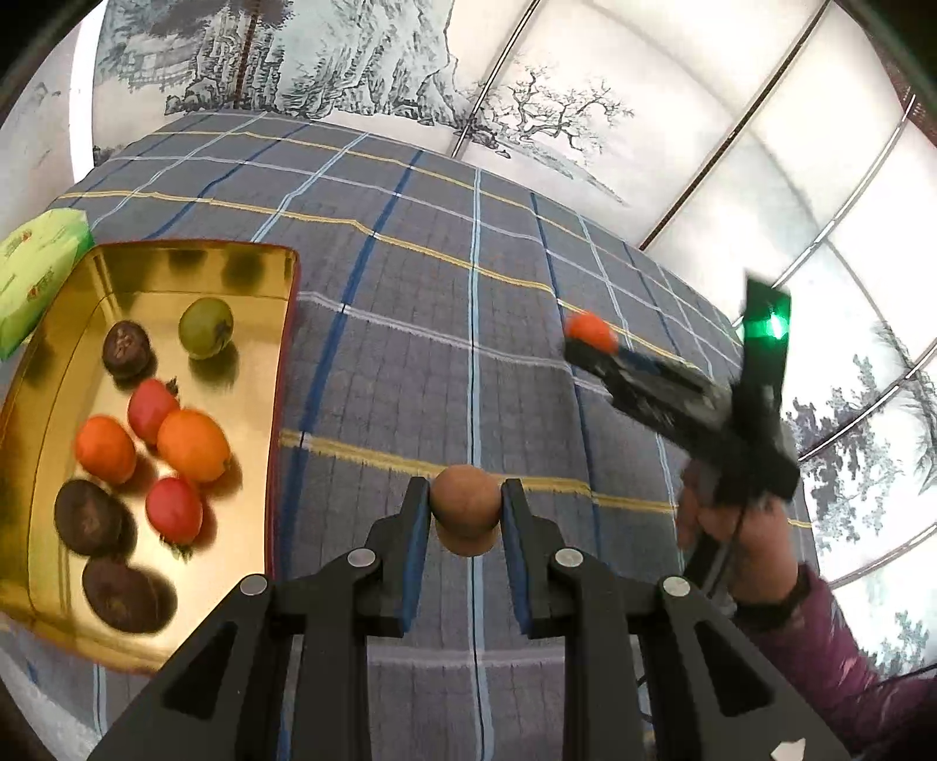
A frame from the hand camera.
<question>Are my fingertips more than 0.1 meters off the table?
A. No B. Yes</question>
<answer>A</answer>
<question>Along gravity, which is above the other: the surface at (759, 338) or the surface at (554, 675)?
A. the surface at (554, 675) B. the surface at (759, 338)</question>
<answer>B</answer>
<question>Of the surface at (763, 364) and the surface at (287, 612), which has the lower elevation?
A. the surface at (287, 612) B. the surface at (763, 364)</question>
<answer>A</answer>
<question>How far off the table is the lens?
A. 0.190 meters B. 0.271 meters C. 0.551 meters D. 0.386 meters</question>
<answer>A</answer>
